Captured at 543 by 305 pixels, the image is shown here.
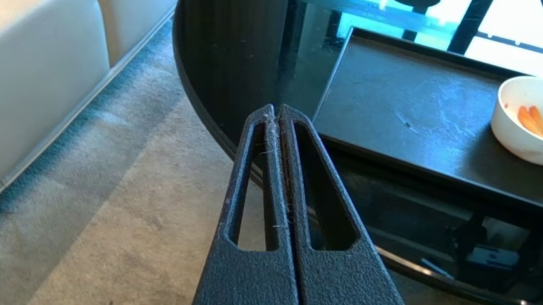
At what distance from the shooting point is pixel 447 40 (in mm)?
701

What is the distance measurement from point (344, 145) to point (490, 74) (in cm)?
29.0

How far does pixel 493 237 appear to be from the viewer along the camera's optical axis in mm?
454

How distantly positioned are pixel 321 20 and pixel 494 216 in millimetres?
393

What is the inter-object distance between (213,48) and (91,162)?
22.16 inches

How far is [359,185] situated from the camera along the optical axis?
0.479 meters

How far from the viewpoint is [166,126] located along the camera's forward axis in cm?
111.5

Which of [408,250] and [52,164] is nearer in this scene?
[408,250]

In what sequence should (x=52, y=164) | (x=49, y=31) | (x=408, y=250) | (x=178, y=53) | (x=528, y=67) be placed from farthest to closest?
1. (x=52, y=164)
2. (x=49, y=31)
3. (x=528, y=67)
4. (x=178, y=53)
5. (x=408, y=250)

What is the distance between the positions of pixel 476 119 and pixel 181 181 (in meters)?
0.656

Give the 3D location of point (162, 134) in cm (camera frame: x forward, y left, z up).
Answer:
(109.7, 28.6, 4.5)

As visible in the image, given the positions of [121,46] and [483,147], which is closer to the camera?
[483,147]

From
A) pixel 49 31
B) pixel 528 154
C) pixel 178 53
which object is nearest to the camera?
pixel 528 154

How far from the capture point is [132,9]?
3.333 feet

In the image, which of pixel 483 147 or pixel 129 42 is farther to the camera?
pixel 129 42

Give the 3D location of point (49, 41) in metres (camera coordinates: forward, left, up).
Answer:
(0.766, 0.415, 0.207)

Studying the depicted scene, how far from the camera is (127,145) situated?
3.487 feet

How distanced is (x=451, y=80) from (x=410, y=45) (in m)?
0.083

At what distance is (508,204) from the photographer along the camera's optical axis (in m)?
0.472

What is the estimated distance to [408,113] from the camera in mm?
561

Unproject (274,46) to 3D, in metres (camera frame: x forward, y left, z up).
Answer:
(0.632, -0.003, 0.156)

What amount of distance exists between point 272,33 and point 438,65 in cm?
24.7

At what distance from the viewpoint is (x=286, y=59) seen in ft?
2.021
